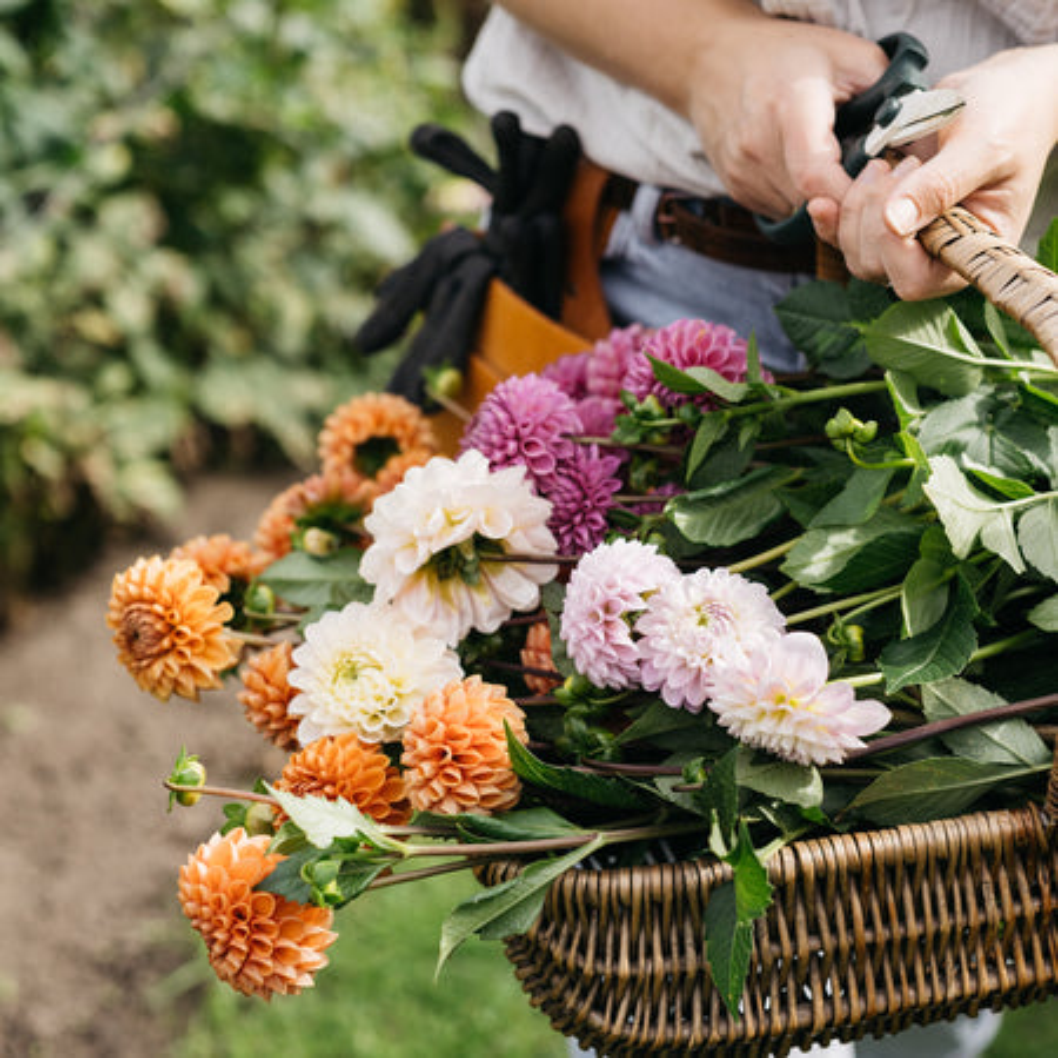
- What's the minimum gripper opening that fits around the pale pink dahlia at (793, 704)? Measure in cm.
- Something like 8.0 centimeters.
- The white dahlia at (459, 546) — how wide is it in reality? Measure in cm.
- Something like 9.8 centimeters.
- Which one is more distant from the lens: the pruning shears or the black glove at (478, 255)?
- The black glove.
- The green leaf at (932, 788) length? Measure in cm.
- Roughly 9.6 centimeters.
